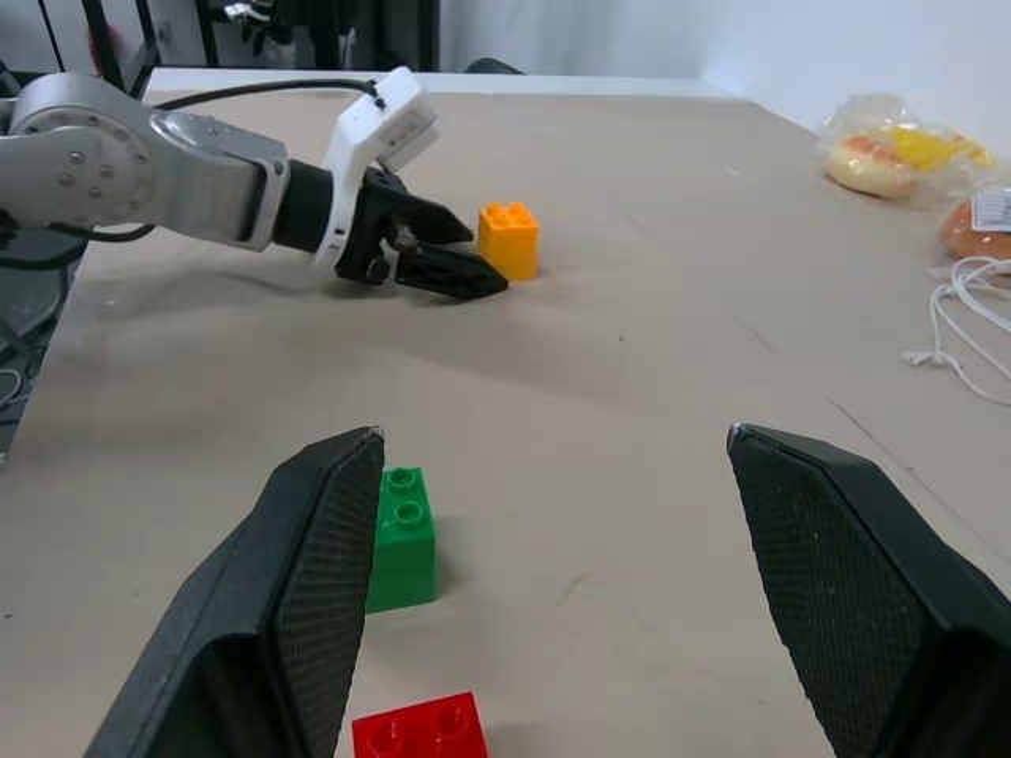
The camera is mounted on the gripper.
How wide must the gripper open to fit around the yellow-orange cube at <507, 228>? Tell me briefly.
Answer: The yellow-orange cube at <507, 228>: about 3.8 cm.
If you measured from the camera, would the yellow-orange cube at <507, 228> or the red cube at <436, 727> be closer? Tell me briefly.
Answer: The closer one is the red cube.
